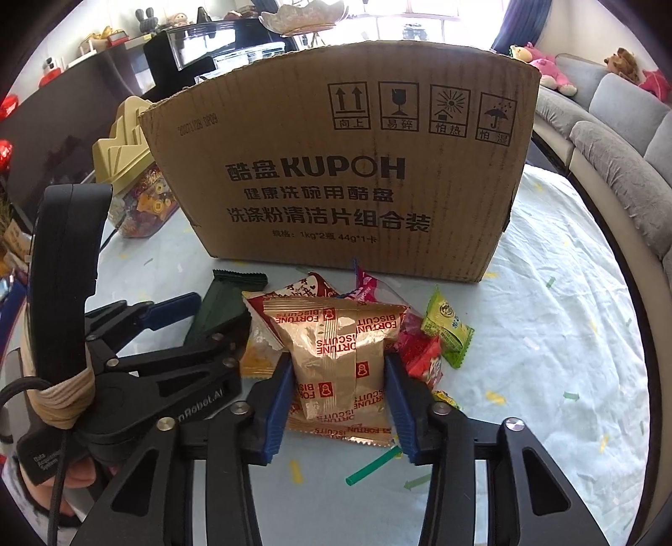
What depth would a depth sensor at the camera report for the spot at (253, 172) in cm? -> about 13.1cm
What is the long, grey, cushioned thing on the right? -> It is a sofa.
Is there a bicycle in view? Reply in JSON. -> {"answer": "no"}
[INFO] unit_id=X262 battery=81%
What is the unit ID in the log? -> The unit ID is X262.
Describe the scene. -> A black gripper with blue-lined fingers is at a small pile of shiny snack packets on a table with a pale cover. A brown cardboard box with Chinese printing stands behind them. A grey sofa with soft toys and a bright window are in the background.
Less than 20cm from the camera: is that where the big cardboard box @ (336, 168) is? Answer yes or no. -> yes
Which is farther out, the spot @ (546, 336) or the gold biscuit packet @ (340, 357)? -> the spot @ (546, 336)
